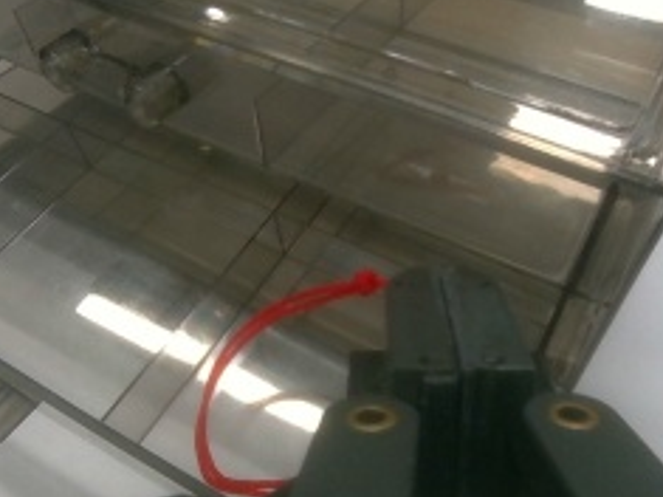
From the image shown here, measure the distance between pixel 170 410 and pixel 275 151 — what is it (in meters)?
0.091

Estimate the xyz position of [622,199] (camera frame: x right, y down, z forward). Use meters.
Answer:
(0.046, -0.008, 0.094)

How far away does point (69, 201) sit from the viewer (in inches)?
9.02

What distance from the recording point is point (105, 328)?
0.203 m

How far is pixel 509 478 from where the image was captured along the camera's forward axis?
3.00 inches

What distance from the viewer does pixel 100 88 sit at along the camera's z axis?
145 millimetres

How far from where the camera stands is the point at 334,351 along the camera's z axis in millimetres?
194

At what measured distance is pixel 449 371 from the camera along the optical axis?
78 mm

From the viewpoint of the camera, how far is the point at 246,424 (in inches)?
7.06

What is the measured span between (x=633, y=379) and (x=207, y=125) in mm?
144

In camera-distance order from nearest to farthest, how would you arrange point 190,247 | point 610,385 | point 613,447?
1. point 613,447
2. point 610,385
3. point 190,247

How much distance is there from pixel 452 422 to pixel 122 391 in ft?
0.450

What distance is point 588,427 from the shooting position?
6.6 centimetres

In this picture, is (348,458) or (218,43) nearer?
(348,458)

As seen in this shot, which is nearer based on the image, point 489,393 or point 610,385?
point 489,393

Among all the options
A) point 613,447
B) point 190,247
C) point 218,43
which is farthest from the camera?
point 190,247

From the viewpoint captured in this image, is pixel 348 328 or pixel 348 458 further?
pixel 348 328

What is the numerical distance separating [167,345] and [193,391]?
1.9 centimetres

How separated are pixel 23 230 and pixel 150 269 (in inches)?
1.96

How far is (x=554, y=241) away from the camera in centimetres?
10.9

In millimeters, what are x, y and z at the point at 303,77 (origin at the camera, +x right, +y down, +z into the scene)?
(-5, -32, 116)

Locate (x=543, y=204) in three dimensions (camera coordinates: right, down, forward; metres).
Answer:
(0.037, -0.008, 0.104)

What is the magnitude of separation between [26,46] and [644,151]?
0.147 m
